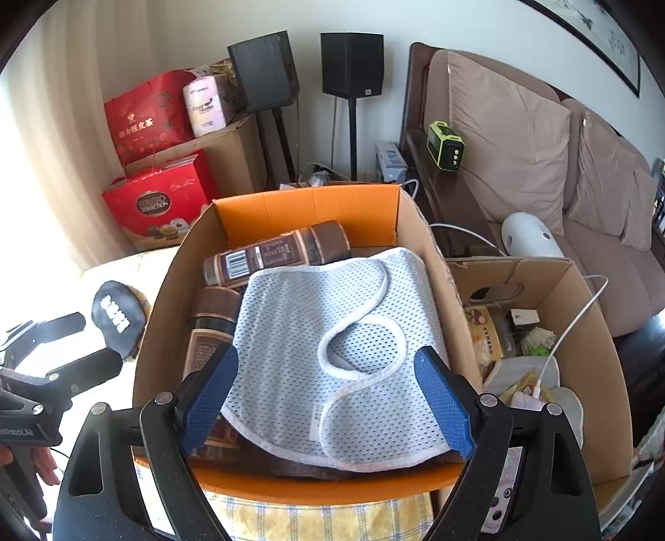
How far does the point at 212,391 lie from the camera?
0.081m

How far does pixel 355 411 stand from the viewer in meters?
0.161

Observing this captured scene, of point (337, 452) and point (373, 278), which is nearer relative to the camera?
point (337, 452)

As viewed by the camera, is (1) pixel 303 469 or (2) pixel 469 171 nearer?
(1) pixel 303 469

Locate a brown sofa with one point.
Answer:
[540,166]

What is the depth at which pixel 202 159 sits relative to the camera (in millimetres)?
531

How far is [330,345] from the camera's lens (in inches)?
8.34

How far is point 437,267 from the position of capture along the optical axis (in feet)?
0.696

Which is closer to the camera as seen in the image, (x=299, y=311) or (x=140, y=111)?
(x=299, y=311)

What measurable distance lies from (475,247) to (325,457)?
0.365 meters

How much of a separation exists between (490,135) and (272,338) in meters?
0.764

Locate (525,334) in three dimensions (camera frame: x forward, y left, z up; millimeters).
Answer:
(281, -289, -84)

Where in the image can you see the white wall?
(398, 20)

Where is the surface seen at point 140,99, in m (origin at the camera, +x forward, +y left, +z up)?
(0.392, 0.460, 0.438)

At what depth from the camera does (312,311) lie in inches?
9.31

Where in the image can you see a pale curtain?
(62, 146)

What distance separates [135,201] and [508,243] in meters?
1.003

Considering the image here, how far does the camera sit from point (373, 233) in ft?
1.071

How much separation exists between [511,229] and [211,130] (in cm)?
84.9

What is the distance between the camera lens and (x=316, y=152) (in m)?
0.910
